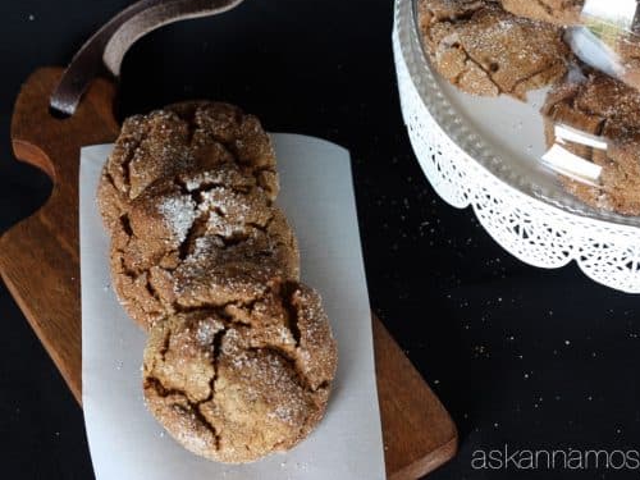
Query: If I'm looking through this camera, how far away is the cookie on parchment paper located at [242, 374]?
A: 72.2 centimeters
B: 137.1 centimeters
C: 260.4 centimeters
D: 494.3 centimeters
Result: A
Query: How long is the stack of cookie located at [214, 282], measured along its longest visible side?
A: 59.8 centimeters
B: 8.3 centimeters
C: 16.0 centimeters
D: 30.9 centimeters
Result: C
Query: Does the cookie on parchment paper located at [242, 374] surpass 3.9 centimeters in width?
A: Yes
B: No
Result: A
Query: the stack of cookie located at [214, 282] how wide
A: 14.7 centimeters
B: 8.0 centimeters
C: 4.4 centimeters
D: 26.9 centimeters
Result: B
